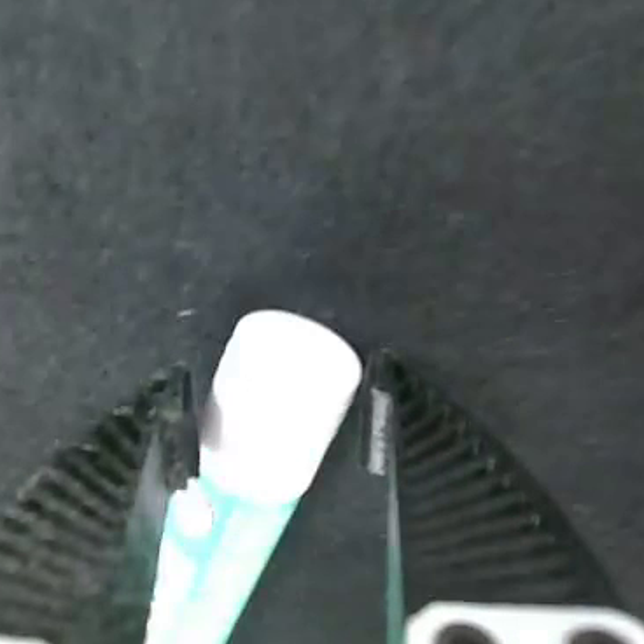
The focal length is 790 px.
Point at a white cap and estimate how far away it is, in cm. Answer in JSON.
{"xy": [286, 380], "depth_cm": 11.9}
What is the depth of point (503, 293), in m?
0.12
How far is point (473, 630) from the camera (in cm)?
7.8
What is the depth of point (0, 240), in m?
0.12
